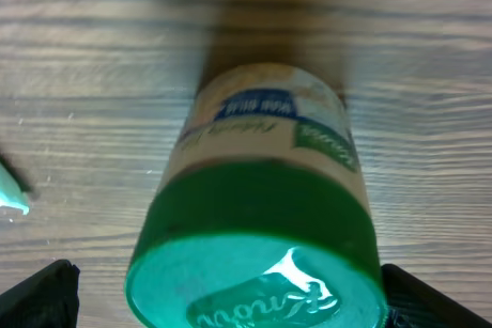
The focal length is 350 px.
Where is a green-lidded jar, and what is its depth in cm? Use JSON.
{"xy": [255, 271], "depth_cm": 7.9}
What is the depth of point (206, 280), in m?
0.082
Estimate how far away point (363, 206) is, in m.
0.092
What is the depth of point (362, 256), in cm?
7.8
